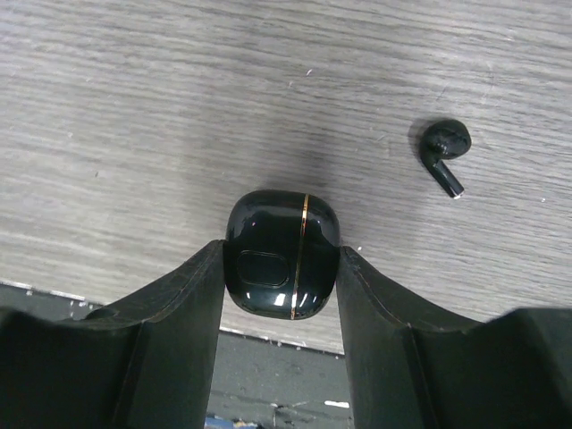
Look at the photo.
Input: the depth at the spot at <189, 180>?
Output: Approx. 15 centimetres.
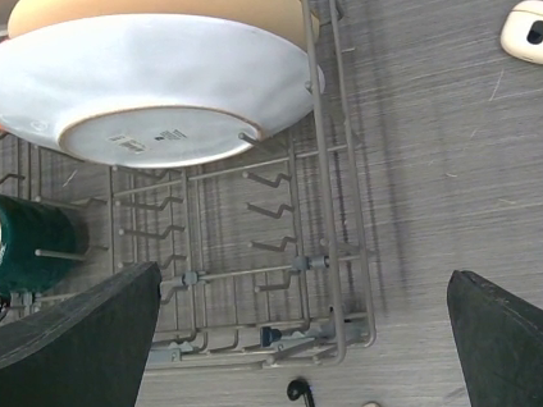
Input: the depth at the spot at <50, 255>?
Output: Approx. 46 centimetres.
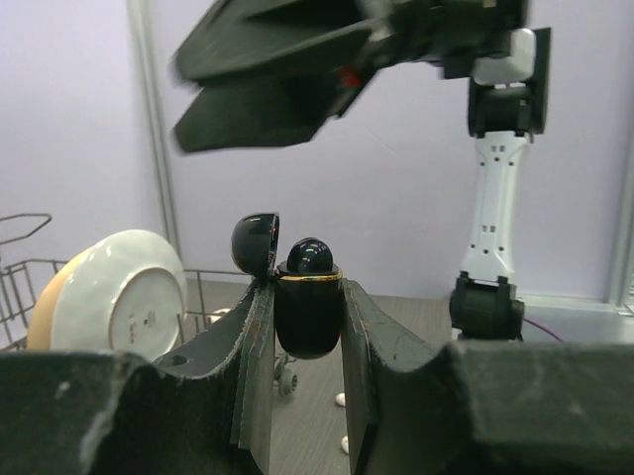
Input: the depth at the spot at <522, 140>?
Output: Approx. 47 centimetres.
